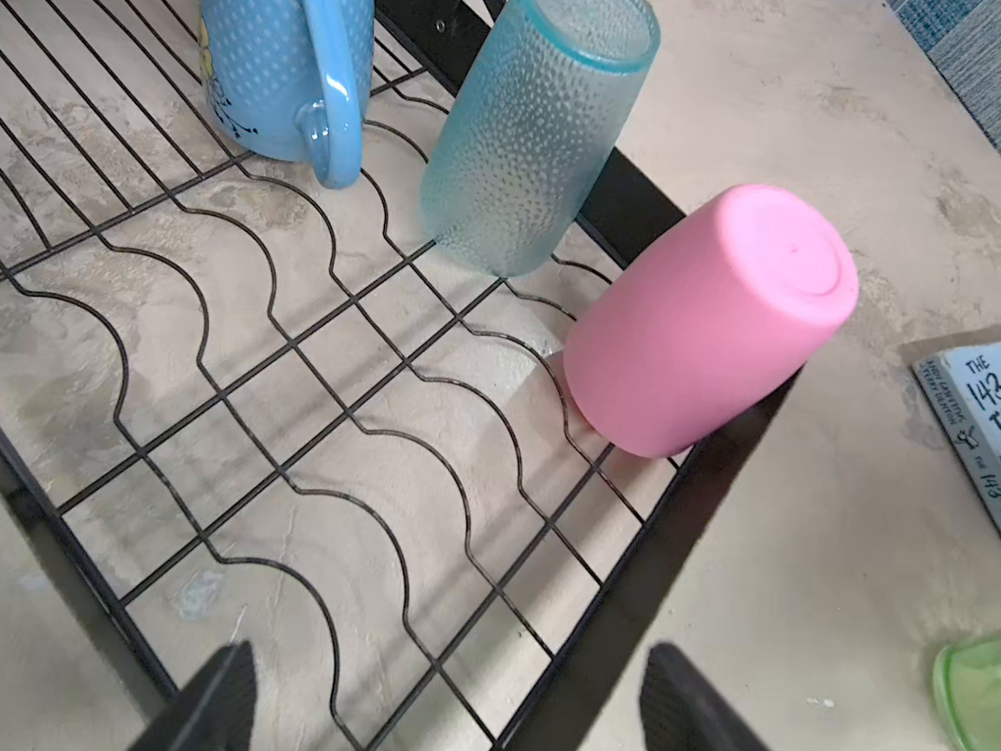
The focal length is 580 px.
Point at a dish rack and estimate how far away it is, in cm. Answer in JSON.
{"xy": [285, 446], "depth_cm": 23.8}
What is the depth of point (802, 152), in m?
0.471
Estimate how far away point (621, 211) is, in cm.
31.5
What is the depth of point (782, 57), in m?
0.531
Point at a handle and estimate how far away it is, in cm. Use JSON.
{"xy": [332, 120], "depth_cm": 23.9}
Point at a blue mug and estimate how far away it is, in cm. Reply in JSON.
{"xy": [285, 34], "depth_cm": 23.9}
